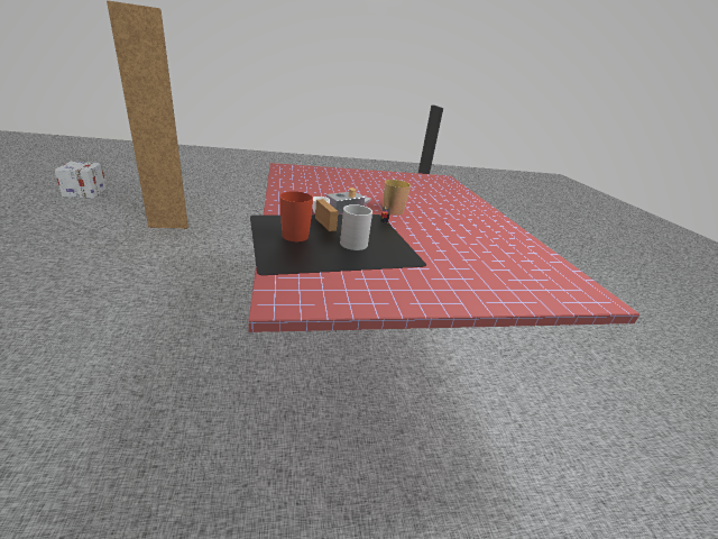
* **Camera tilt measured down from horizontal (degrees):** 29 degrees
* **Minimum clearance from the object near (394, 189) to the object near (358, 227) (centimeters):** 20.7 cm
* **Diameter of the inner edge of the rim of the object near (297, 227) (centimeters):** 7.7 cm
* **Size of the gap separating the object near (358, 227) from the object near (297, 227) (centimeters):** 7.7 cm
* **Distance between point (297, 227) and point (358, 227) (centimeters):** 14.9 cm
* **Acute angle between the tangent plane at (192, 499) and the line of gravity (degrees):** 90 degrees
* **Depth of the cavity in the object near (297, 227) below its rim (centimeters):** 10.0 cm
